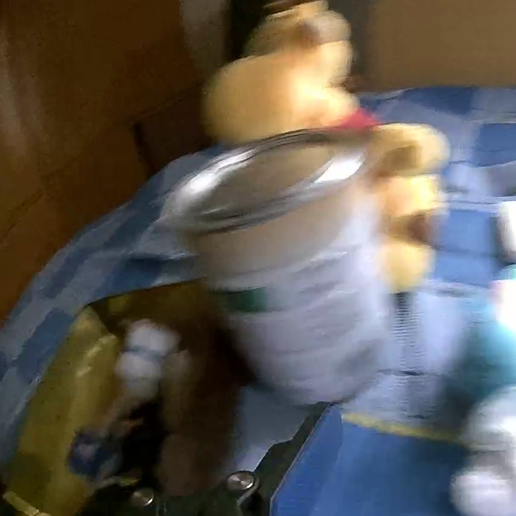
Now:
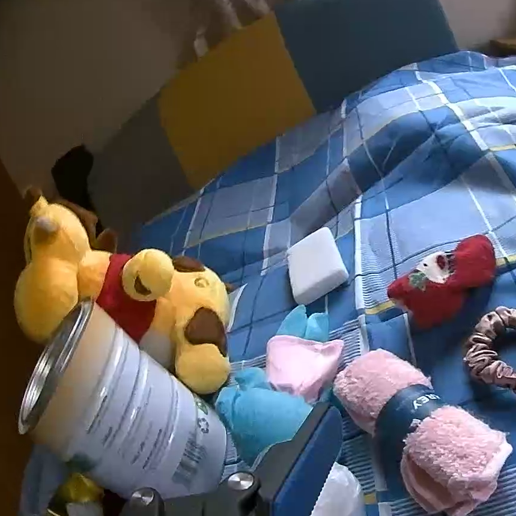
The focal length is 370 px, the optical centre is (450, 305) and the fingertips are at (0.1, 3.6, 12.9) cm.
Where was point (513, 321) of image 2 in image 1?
out of view
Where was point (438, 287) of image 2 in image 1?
out of view
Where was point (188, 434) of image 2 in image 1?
[376, 327]
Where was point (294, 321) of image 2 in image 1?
out of view
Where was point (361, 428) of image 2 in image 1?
out of view
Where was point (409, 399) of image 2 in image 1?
out of view
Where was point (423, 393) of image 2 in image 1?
out of view
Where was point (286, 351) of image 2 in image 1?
out of view
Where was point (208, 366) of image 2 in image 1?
[414, 271]
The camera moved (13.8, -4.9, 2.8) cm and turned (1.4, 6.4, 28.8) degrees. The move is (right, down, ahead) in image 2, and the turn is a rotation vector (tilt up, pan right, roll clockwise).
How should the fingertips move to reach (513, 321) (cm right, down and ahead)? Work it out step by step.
In image 1: out of view, so can't triangulate
Estimated depth ≈ 25.2 cm
Right of the camera = (x - centre x) × depth / focal length = (513 - 450) × 25.2 / 370 = 4.3 cm
Down from the camera = (y - centre y) × depth / focal length = (321 - 305) × 25.2 / 370 = 1.1 cm
From the fingertips = (right, down, depth) - fingertips = (4.3, 1.1, 25.2) - (0.1, 3.6, 12.9) = (4.2, -2.5, 12.3) cm
Is that point where the fingertips would close? no
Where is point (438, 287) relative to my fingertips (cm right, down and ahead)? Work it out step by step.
In image 1: out of view, so can't triangulate
Estimated depth ≈ 26.0 cm
Right of the camera = (x - centre x) × depth / focal length = (438 - 450) × 26.0 / 370 = -0.8 cm
Down from the camera = (y - centre y) × depth / focal length = (287 - 305) × 26.0 / 370 = -1.3 cm
From the fingertips = (right, down, depth) - fingertips = (-0.8, -1.3, 26.0) - (0.1, 3.6, 12.9) = (-0.9, -4.9, 13.1) cm
Is that point where the fingertips would close? no
